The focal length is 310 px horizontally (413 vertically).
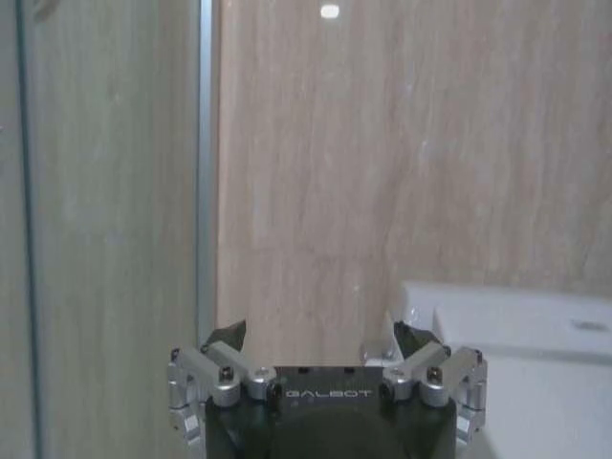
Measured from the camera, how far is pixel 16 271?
31.3cm

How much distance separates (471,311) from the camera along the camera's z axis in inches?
17.81

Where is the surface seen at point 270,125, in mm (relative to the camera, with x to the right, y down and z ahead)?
(-87, -175, 674)

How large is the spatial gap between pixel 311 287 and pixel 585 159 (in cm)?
59.6

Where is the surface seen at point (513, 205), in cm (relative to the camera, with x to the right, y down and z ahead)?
(42.3, -4.5, 64.9)

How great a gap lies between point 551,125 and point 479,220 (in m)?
0.197

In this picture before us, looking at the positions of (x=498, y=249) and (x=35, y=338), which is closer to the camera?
(x=35, y=338)

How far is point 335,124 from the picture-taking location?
2.174 feet

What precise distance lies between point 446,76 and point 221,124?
481 mm

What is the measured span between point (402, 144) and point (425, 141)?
1.87 inches

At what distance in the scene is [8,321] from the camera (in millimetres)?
311

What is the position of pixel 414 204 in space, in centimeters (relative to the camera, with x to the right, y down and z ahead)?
(22.1, -4.7, 66.3)

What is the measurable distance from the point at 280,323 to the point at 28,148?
1.605 ft

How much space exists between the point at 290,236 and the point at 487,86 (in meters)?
0.469

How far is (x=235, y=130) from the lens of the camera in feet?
2.233

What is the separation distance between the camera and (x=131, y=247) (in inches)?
27.26

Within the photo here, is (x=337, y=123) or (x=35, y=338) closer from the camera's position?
(x=35, y=338)

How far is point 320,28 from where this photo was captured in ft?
2.154

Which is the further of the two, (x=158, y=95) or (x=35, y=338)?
(x=158, y=95)

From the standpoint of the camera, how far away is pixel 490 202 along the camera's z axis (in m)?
0.652

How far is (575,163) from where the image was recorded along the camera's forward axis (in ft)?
2.079
